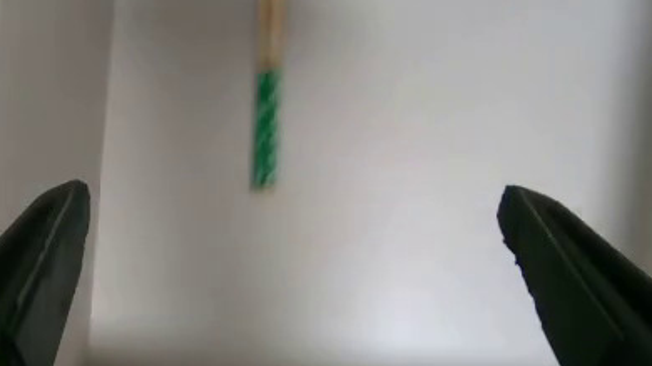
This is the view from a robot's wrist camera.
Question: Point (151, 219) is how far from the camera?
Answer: It's about 0.331 m away.

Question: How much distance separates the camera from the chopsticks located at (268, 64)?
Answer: Somewhere near 0.331 m.

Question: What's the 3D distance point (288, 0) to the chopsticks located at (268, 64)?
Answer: I'd say 0.038 m.

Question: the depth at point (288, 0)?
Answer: 0.329 m or so.

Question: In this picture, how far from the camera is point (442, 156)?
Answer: 0.345 m from the camera.

